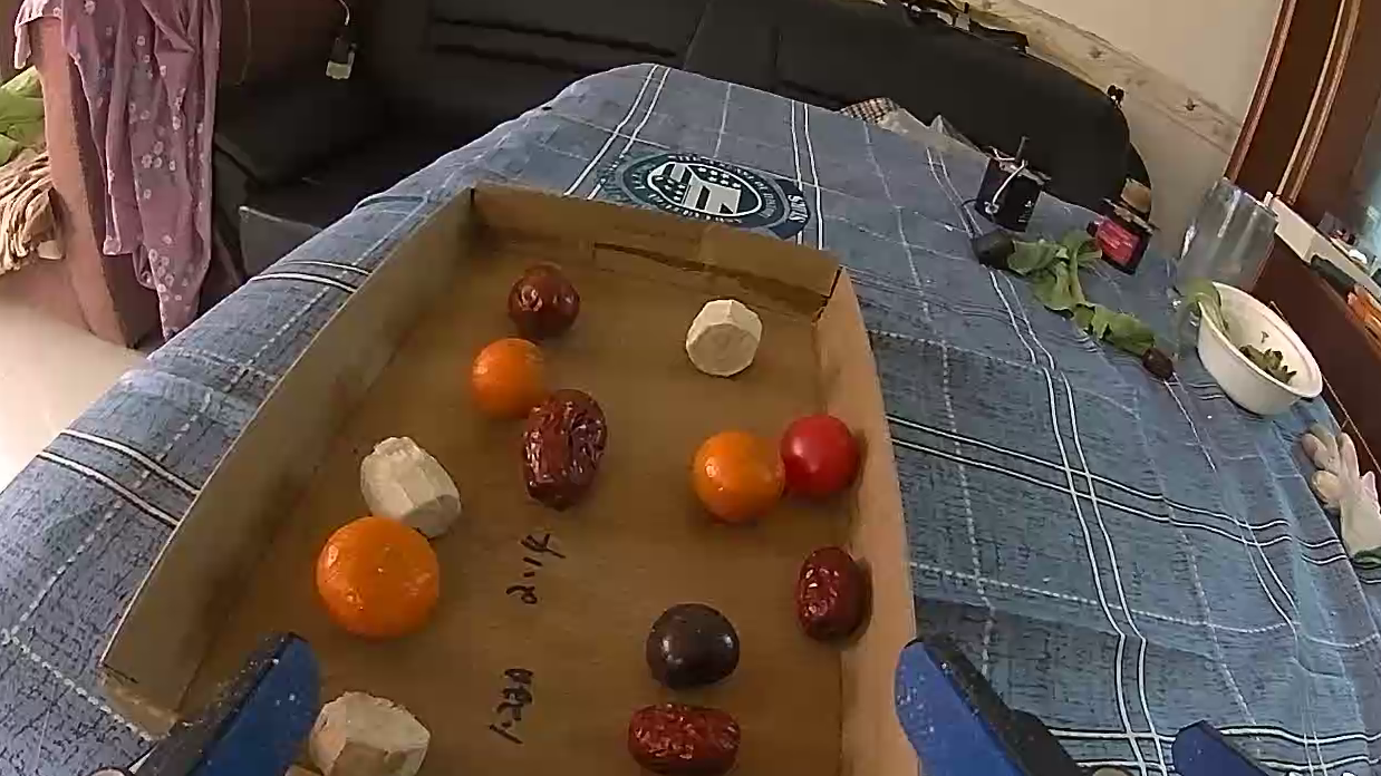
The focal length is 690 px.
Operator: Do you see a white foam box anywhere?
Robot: no
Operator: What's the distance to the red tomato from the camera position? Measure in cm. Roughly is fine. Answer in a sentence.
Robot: In this image, the depth of the red tomato is roughly 24 cm.
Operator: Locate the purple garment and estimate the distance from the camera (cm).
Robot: (152, 68), 96 cm
